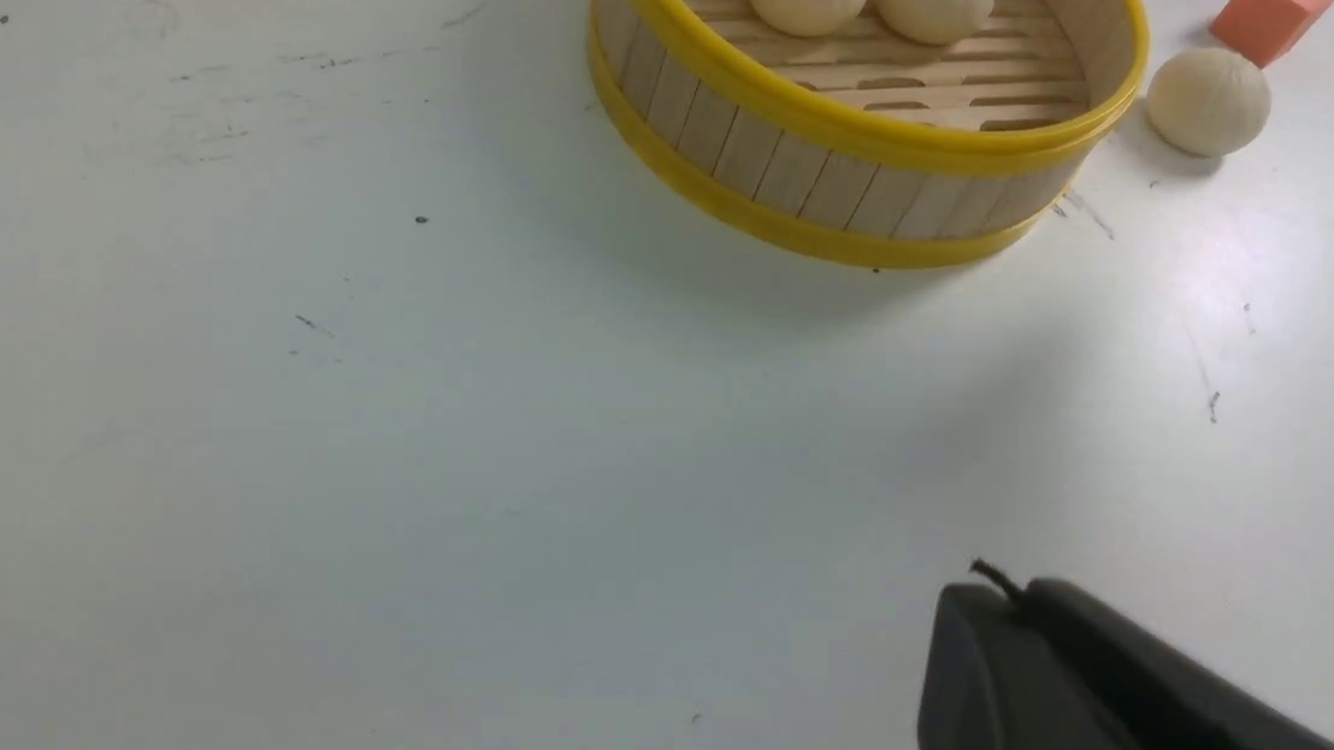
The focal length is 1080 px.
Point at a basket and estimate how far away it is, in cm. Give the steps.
Position in the image: (880, 148)
Opposite edges: (604, 106), (1128, 106)
Size in pixels = 1128 - 604 = 524 px
Physical size ≈ 20.0 cm
Depth = focal length × physical size / size in pixels = 1080 × 20.0 / 524 = 41.2 cm
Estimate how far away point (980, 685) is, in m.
0.10
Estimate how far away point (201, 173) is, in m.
0.39
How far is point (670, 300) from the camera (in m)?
0.40
